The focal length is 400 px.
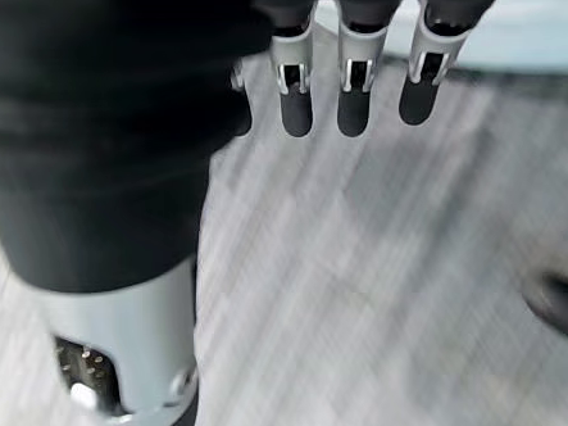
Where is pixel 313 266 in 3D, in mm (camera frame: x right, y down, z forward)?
(54, 96, 728)

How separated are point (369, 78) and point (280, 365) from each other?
2.173ft

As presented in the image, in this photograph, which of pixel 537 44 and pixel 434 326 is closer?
pixel 537 44

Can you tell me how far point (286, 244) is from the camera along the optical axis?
769 millimetres

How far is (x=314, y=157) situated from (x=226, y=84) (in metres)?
0.715

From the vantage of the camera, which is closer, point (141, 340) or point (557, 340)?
point (141, 340)

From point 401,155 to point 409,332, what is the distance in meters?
0.279

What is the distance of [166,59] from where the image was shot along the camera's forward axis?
0.044m

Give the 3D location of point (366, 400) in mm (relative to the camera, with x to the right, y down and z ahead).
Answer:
(130, 297, 639)

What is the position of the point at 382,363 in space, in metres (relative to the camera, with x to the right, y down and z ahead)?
(0.155, 0.235, 0.631)

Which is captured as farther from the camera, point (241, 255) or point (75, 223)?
point (241, 255)

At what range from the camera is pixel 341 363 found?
67.0 cm

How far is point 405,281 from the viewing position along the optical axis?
0.627 m

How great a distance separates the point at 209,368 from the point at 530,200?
2.190 ft

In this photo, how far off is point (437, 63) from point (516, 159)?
509 mm

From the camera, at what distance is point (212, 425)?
2.691 feet

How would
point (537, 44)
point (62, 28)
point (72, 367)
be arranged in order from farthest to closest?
1. point (537, 44)
2. point (72, 367)
3. point (62, 28)

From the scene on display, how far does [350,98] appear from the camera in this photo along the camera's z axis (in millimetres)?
192

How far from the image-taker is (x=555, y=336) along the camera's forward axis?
508 millimetres

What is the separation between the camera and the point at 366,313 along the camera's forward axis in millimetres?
656

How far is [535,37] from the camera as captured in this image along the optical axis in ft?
1.080

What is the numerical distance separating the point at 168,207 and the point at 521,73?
2.153ft

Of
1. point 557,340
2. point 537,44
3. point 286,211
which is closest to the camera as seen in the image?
point 537,44
